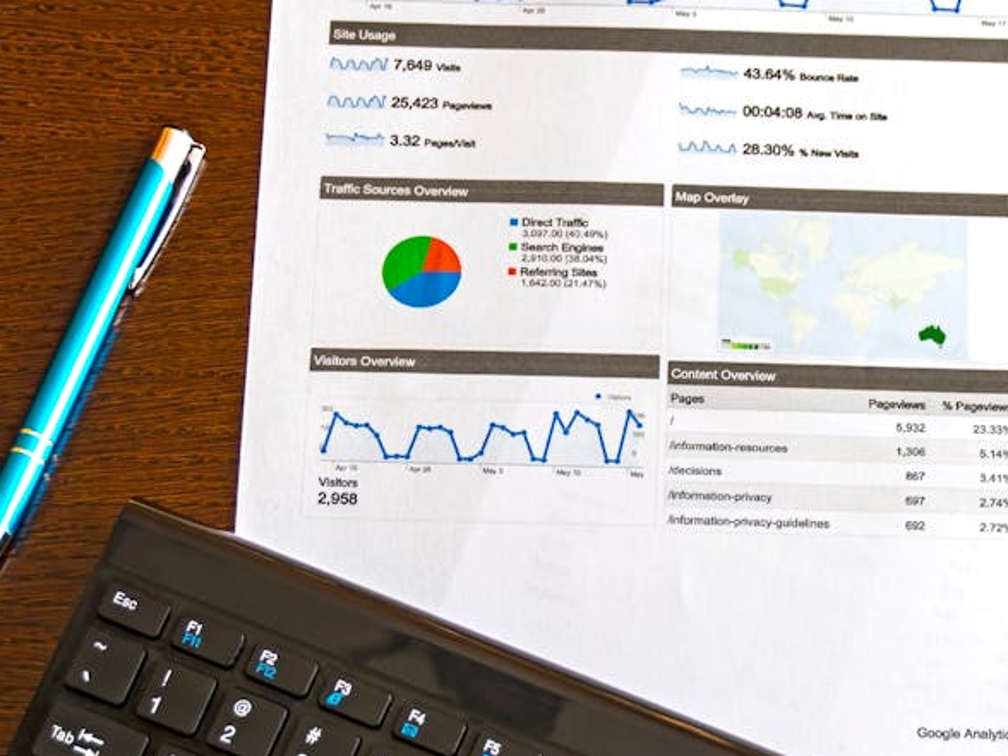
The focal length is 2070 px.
- the pen clip length estimate: 42 mm
- the pen clip grasp width: 4 mm
- depth to the pen clip: 526 mm
